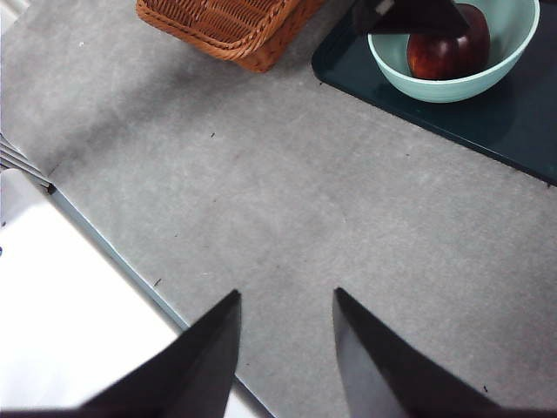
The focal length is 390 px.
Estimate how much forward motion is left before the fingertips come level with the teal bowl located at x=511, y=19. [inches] Roughly 8.9 inches.
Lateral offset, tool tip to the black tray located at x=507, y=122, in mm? 173 millimeters right.
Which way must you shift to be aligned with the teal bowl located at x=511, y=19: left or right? Right.
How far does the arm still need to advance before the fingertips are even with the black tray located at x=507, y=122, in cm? Roughly 20.7 centimeters.
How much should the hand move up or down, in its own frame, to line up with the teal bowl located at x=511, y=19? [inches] 3.8 inches up.
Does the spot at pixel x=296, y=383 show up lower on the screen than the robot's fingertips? Yes.
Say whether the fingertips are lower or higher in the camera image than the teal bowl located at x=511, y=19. Lower.
